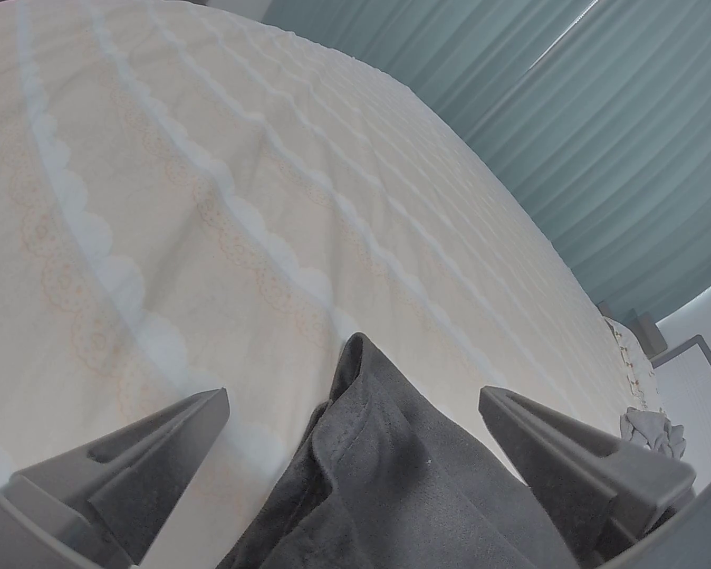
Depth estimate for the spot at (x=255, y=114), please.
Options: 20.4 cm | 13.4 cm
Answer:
20.4 cm
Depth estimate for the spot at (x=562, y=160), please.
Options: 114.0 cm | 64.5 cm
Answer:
114.0 cm
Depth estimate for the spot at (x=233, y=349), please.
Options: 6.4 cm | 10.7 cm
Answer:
10.7 cm
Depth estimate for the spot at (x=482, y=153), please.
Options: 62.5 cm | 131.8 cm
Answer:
131.8 cm
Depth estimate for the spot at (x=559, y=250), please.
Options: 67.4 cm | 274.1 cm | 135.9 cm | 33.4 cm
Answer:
135.9 cm
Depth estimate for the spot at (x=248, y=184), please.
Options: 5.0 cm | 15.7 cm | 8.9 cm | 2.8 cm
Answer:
15.7 cm
